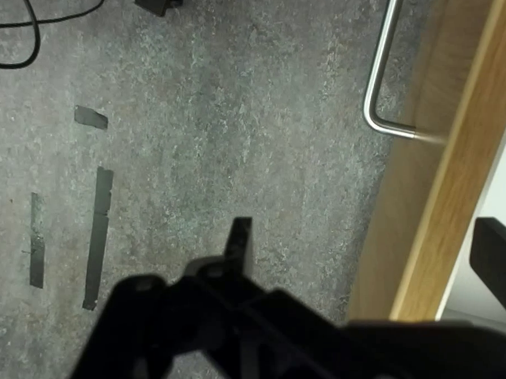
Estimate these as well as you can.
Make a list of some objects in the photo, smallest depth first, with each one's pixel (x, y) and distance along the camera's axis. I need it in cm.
1. black tape strip: [83, 115]; 113.2 cm
2. black tape strip: [104, 177]; 117.9 cm
3. black tape strip: [36, 266]; 131.7 cm

